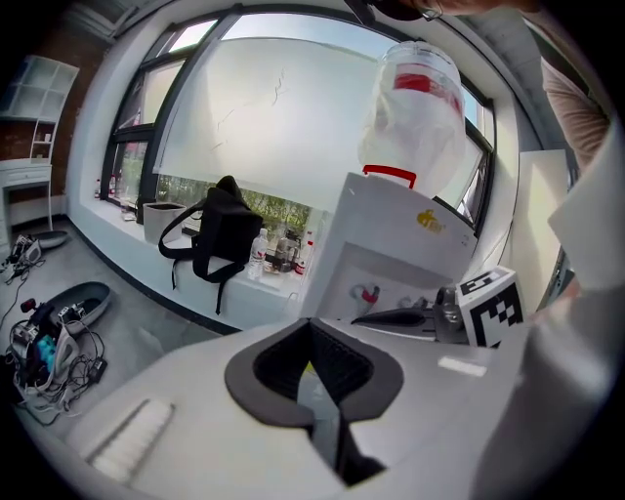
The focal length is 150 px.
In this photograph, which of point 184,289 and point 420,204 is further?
point 184,289

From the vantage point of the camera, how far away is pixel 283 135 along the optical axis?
74.4 centimetres

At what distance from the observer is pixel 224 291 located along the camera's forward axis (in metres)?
0.611

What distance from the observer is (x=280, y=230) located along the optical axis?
97.1 cm

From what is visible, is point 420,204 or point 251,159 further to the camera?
point 251,159

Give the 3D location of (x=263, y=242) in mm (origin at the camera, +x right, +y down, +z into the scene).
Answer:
(-216, -25, 641)

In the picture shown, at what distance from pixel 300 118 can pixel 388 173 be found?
819mm

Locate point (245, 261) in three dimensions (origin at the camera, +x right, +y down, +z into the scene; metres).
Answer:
(-0.337, 0.066, 0.718)

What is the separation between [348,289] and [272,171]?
32.71 inches

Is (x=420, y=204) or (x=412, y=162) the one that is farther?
(x=412, y=162)

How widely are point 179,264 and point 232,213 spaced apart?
38.4 centimetres

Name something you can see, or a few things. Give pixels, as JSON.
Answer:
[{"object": "black backpack", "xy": [220, 233]}]

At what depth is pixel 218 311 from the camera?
0.627m

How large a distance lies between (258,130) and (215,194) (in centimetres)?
53.7

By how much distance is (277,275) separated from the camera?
750mm

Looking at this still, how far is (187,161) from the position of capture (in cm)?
75.9

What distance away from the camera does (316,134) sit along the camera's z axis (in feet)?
2.447

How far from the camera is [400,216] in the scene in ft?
0.628
